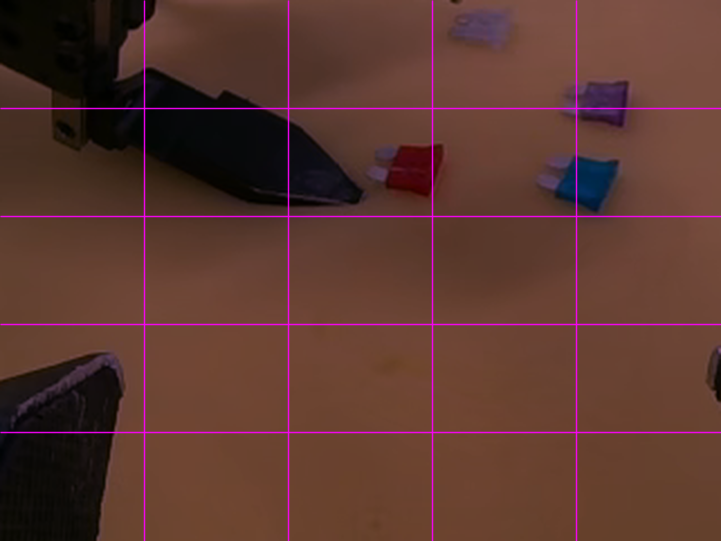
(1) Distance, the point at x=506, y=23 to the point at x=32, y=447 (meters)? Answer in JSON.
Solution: {"estimate_m": 0.258}
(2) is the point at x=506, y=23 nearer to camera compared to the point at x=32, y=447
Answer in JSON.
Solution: {"estimate": false}
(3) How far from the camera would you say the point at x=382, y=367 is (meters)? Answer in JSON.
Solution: {"estimate_m": 0.198}
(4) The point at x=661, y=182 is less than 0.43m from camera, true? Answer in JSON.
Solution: {"estimate": true}
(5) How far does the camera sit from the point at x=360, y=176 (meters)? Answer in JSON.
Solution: {"estimate_m": 0.245}
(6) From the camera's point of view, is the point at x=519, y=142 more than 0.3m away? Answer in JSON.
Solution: {"estimate": false}
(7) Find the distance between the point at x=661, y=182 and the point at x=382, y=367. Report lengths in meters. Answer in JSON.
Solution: {"estimate_m": 0.098}
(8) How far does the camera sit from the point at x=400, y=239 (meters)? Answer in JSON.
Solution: {"estimate_m": 0.228}
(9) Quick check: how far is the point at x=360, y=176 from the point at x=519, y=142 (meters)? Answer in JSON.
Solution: {"estimate_m": 0.047}
